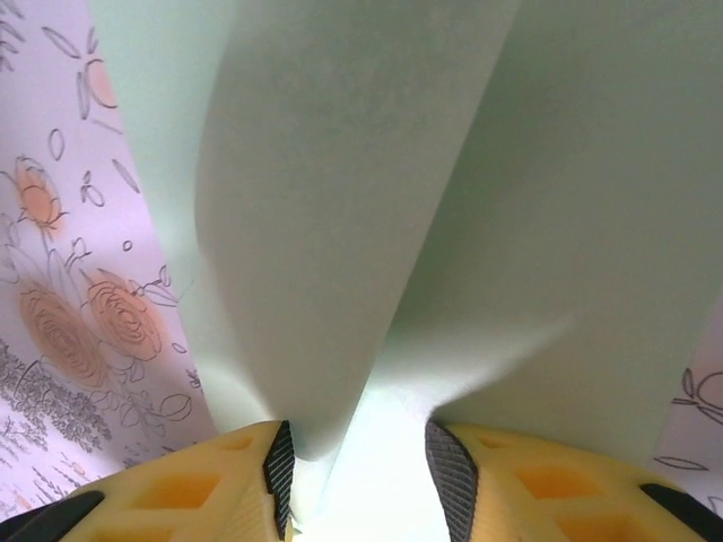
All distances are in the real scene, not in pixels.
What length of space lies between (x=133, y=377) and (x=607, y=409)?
12.9 centimetres

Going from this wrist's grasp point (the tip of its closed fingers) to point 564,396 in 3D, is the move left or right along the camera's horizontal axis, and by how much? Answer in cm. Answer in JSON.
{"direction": "right", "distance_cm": 3.2}

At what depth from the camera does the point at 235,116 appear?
0.251 feet

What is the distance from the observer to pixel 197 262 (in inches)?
3.86

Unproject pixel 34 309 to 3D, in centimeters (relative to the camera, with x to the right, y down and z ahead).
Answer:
(-11.0, 1.3, 14.5)

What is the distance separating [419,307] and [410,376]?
0.016 metres

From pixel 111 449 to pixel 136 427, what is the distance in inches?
1.26

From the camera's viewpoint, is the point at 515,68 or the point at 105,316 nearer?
the point at 515,68

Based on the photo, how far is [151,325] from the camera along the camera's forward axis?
118 mm

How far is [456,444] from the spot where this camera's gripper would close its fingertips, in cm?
2.2

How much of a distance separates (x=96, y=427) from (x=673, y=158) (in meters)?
0.196

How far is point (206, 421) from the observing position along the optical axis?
0.130m

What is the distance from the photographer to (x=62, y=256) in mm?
122

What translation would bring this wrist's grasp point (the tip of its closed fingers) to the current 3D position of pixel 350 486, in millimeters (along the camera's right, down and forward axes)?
(-5, 19, 18)

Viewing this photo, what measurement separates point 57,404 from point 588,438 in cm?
19.3

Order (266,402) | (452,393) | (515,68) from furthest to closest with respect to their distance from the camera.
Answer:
(266,402) > (452,393) > (515,68)

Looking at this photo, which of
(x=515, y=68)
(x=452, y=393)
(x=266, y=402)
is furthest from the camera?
(x=266, y=402)

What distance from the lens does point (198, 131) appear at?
0.267ft

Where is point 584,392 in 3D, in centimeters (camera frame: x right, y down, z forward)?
(3.6, 2.0, 7.1)

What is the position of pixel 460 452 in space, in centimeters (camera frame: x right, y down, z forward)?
(1.7, 3.2, 7.7)

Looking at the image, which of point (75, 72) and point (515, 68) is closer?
point (515, 68)

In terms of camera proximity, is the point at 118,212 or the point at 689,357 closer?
the point at 689,357

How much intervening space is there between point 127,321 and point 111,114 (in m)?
0.059

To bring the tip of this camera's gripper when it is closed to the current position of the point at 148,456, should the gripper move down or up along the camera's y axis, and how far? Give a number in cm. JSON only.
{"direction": "down", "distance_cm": 3.2}

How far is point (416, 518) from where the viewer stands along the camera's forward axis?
106 mm

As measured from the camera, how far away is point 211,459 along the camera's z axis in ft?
0.236

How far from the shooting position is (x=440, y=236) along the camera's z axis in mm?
70
